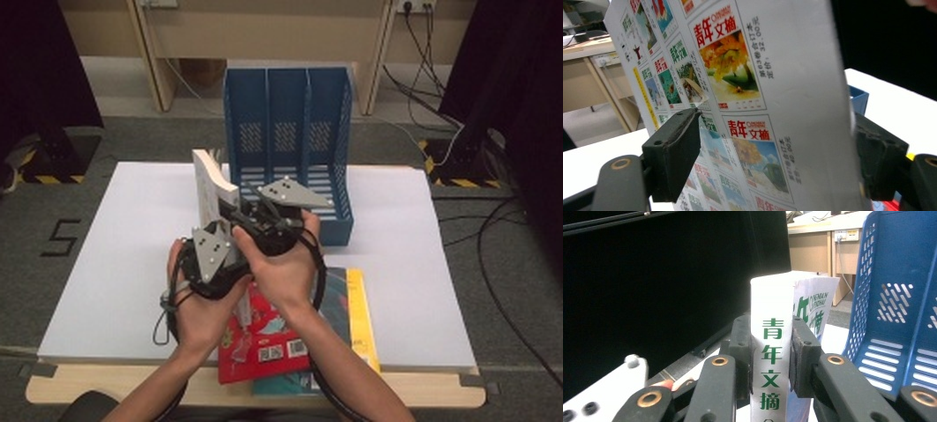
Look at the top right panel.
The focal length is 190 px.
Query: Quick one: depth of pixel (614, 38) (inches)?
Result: It's about 7.3in away.
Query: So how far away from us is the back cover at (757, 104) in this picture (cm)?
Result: Roughly 8.9cm.
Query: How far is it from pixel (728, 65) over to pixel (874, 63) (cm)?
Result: My estimate is 142.5cm.
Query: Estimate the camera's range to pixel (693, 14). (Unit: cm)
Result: Roughly 9.7cm.
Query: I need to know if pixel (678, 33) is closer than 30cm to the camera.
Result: Yes.
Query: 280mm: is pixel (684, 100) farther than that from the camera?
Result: No.
